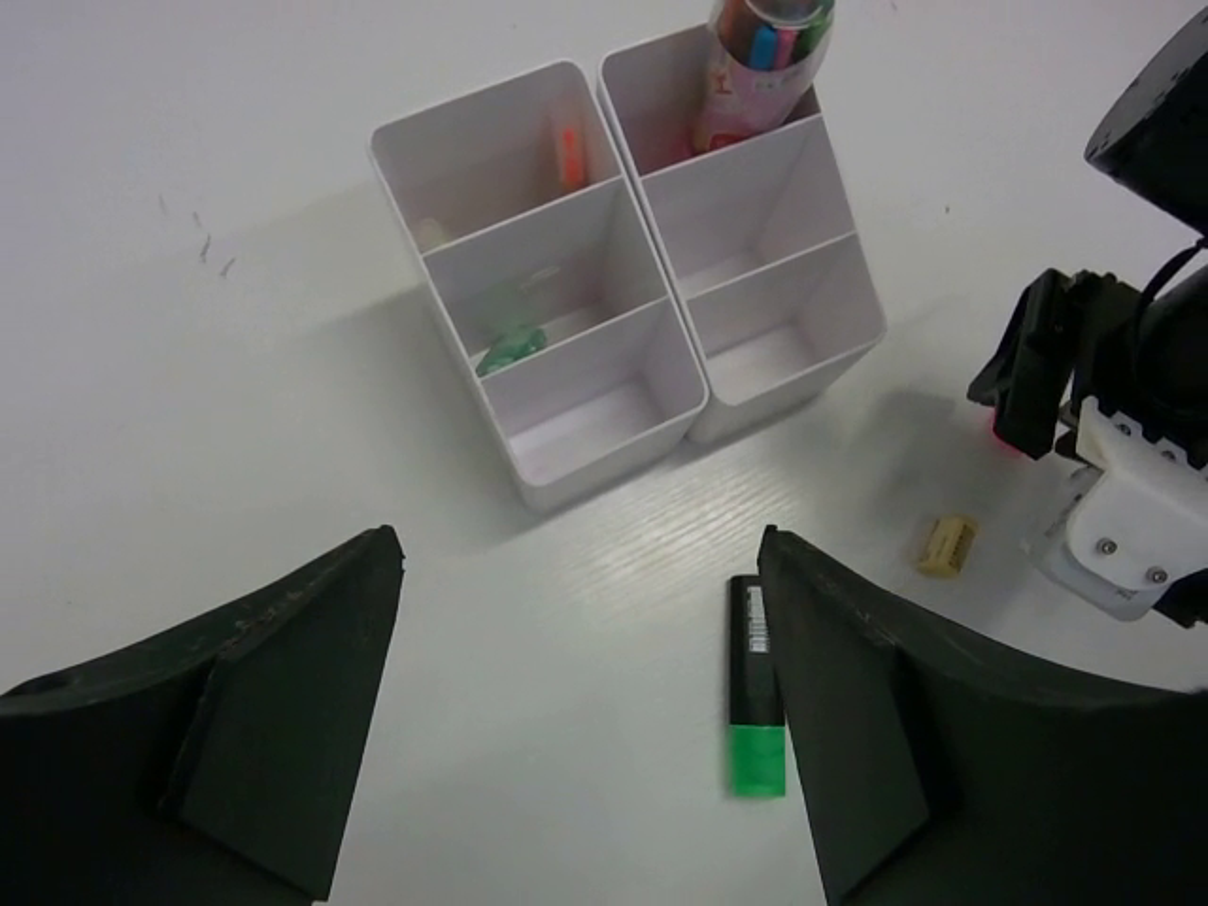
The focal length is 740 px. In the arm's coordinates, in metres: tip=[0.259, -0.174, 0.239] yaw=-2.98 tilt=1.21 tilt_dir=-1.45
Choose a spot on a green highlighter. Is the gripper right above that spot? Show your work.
Green highlighter: at (757, 706)
Spot straight below the gripper: (557, 647)
Gap right in the image ≈ 0.095 m
Gap up in the image ≈ -0.030 m
Image right, in the arm's axes = (cos(yaw), sin(yaw)) = (cos(-2.98), sin(-2.98)) = (-0.987, -0.161)
Image up, in the arm's axes = (-sin(yaw), cos(yaw)) = (0.161, -0.987)
Move = gap right · image right + gap up · image up = 0.095 · (-0.987, -0.161) + (-0.030) · (0.161, -0.987) = (-0.099, 0.014) m
New position = tip + move = (0.259, -0.174) + (-0.099, 0.014) = (0.160, -0.160) m
Length of the move = √((-0.099)² + 0.014²) = 0.100 m
Lined up (within 0.02 m)? 0.100 ≥ 0.02, so no
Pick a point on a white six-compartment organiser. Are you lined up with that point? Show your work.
White six-compartment organiser: at (765, 301)
Spot straight below the gripper: (557, 647)
Gap right in the image ≈ 0.103 m
Gap up in the image ≈ 0.165 m
Image right, in the arm's axes = (cos(yaw), sin(yaw)) = (cos(-2.98), sin(-2.98)) = (-0.987, -0.161)
Image up, in the arm's axes = (-sin(yaw), cos(yaw)) = (0.161, -0.987)
Move = gap right · image right + gap up · image up = 0.103 · (-0.987, -0.161) + 0.165 · (0.161, -0.987) = (-0.075, -0.179) m
New position = tip + move = (0.259, -0.174) + (-0.075, -0.179) = (0.184, -0.353) m
Length of the move = √((-0.075)² + (-0.179)²) = 0.194 m
Lined up (within 0.02 m)? 0.194 ≥ 0.02, so no
